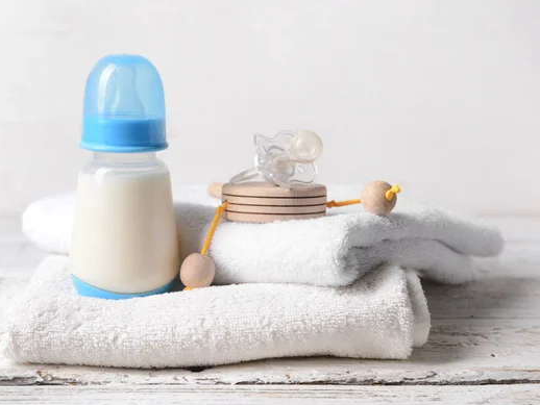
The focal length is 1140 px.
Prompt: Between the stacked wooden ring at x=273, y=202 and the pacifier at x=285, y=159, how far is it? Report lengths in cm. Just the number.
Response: 3.4

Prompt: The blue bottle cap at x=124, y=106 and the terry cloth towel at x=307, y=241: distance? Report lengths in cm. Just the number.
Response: 12.9

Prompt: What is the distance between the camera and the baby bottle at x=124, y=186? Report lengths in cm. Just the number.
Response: 64.2

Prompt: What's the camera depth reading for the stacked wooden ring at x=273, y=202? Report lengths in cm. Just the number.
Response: 67.1

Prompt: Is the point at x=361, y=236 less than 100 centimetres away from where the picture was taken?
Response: Yes.

